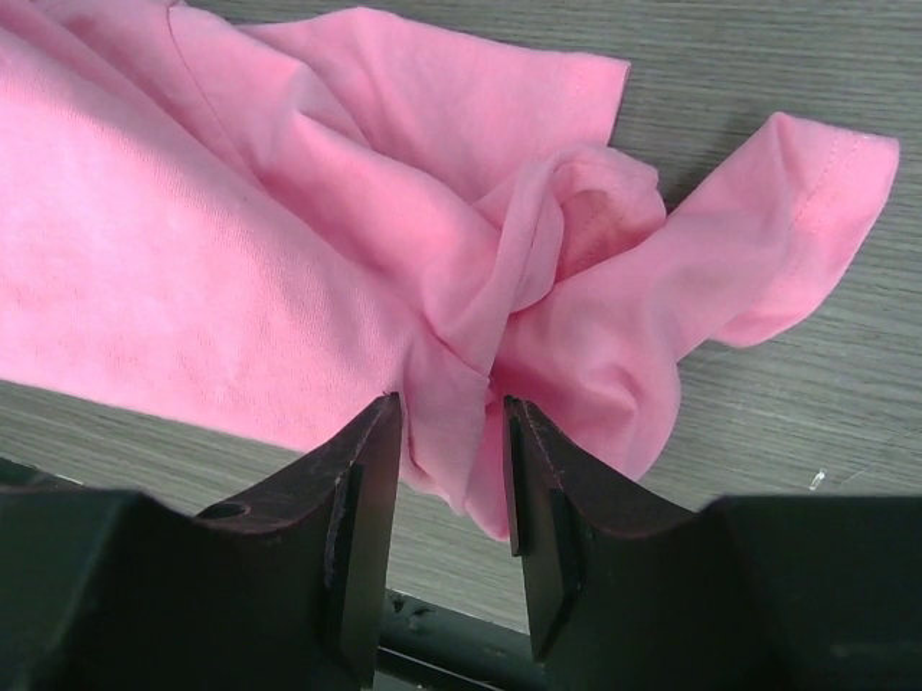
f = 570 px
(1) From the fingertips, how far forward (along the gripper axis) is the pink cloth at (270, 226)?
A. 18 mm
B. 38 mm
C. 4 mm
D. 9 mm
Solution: B.
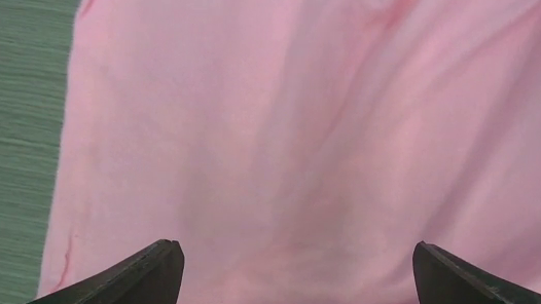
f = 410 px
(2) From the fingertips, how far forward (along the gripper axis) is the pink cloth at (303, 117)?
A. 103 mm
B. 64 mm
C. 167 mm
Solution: A.
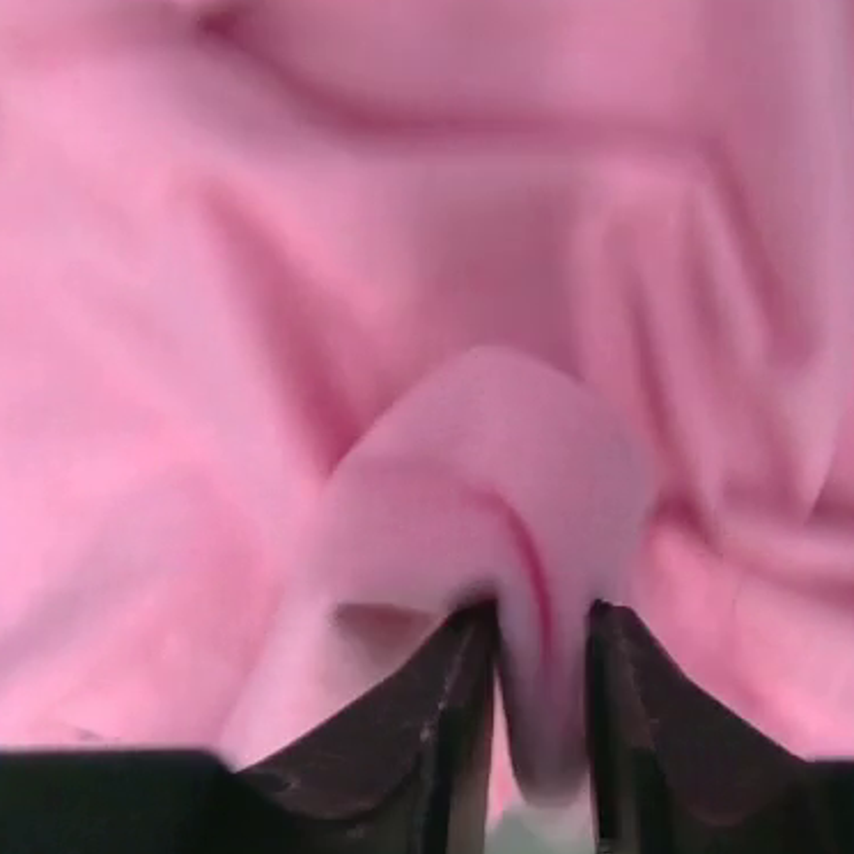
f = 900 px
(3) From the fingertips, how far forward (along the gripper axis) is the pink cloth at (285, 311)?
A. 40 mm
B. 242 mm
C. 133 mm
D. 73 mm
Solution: A.
